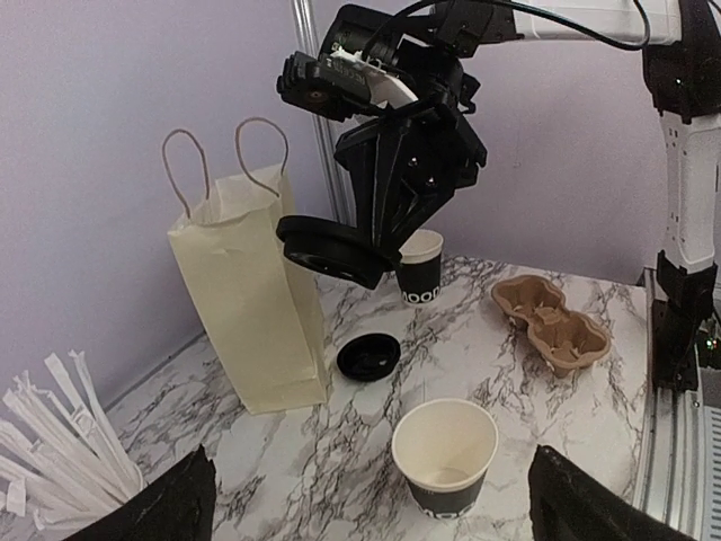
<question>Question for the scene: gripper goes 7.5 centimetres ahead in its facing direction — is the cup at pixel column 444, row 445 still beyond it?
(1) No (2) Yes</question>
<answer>2</answer>
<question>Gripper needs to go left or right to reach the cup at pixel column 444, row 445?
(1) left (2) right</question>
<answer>2</answer>
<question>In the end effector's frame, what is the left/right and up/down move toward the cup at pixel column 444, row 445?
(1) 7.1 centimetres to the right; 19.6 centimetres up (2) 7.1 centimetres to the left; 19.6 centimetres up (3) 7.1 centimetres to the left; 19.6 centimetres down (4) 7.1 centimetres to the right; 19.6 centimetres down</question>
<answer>4</answer>
